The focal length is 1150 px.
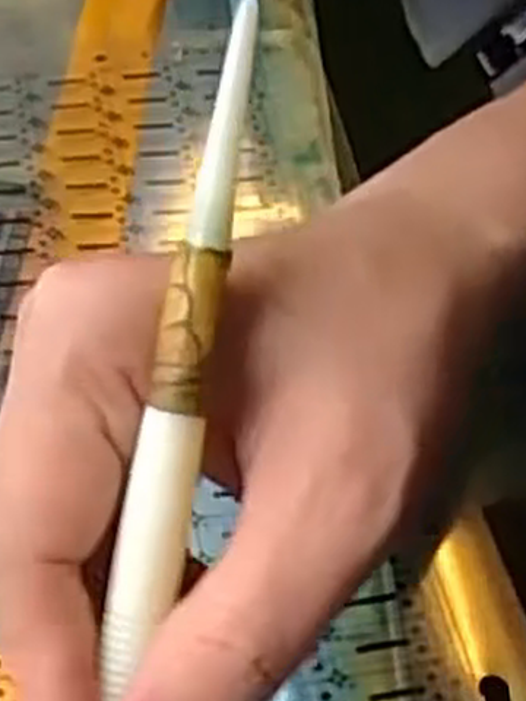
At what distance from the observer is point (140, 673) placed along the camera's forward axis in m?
0.172

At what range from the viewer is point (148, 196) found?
29.1cm

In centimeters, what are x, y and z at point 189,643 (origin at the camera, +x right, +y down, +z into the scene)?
(-1.1, 4.4, 16.8)

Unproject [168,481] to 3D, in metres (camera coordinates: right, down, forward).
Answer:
(-0.015, 0.020, 0.176)

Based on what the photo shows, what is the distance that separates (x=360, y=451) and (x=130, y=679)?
0.050 m

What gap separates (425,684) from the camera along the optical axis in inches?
8.39

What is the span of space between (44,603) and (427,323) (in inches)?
3.07

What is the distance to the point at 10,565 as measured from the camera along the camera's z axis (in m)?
0.171

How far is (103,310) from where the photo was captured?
180 mm

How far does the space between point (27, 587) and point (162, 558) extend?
21mm

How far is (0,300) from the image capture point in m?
0.263

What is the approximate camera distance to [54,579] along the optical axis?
17.2 centimetres

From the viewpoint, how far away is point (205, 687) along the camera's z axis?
0.548ft

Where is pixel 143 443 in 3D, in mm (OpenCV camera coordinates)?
(-18, 14, 177)

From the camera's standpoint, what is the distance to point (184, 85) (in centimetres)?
31.8
